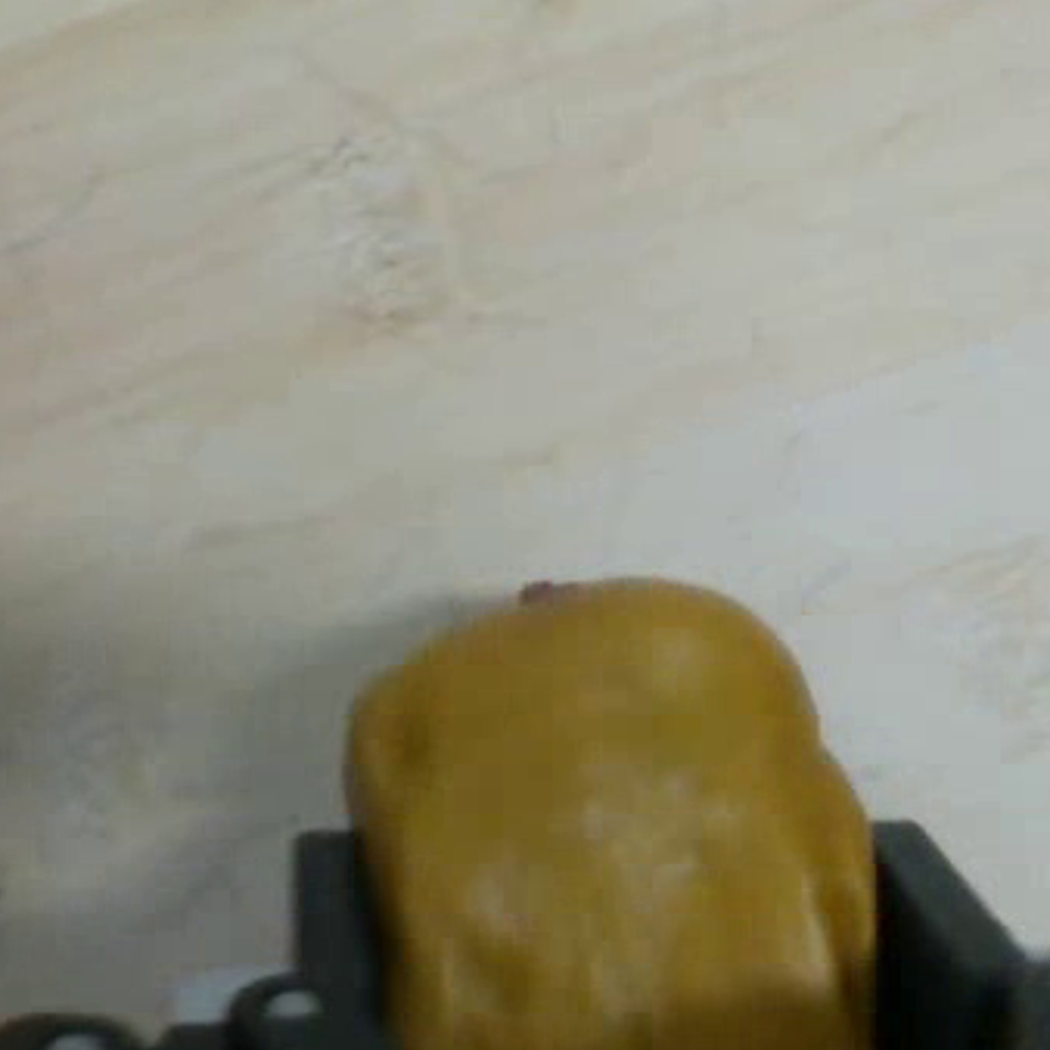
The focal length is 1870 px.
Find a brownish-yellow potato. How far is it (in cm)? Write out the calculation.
Pixel: (610, 821)
Opposite edges: (387, 921), (870, 882)
Size in pixels = √((870 − 387)² + (921 − 882)²) = 485 px
True size ≈ 4.3 cm
Distance from the camera = focal length × true size / size in pixels = 1870 × 4.3 / 485 = 16.6 cm
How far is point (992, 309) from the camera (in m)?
0.20
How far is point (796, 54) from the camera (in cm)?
20.8
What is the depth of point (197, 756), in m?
0.21
